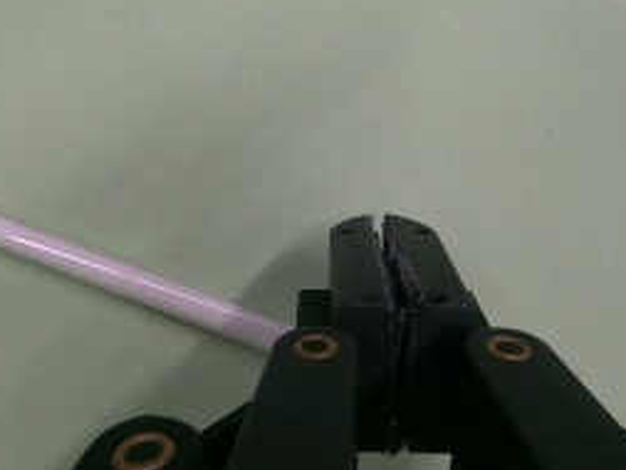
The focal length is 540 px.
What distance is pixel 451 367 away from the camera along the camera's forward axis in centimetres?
7.3

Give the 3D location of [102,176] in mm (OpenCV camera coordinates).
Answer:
(-46, -13, 120)

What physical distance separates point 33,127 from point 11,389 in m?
0.057

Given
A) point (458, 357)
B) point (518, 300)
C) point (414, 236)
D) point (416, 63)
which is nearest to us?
point (458, 357)

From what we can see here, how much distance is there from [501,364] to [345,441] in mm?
23

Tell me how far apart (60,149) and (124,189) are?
0.058ft

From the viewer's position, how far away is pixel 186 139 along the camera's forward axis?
0.412ft

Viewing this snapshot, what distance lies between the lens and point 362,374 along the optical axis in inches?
2.97

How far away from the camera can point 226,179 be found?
12.3cm

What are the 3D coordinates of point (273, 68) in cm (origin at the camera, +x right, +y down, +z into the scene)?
(-1.0, -4.2, 13.5)

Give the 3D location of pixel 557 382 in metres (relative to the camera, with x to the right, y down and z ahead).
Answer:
(0.029, 0.017, 0.062)

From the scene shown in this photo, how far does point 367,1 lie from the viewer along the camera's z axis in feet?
0.480

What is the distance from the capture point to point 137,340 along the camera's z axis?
0.109 meters

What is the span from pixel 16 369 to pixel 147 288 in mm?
28

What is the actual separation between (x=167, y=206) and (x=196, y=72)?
0.119 ft

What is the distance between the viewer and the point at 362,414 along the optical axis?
0.249 feet

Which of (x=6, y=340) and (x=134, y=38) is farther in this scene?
(x=134, y=38)

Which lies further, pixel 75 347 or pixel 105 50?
pixel 105 50

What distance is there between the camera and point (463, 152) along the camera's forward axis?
13.2cm

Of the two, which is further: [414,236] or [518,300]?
[518,300]

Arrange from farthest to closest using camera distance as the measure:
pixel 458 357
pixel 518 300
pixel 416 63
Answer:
pixel 416 63, pixel 518 300, pixel 458 357

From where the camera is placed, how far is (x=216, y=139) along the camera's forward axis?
126mm
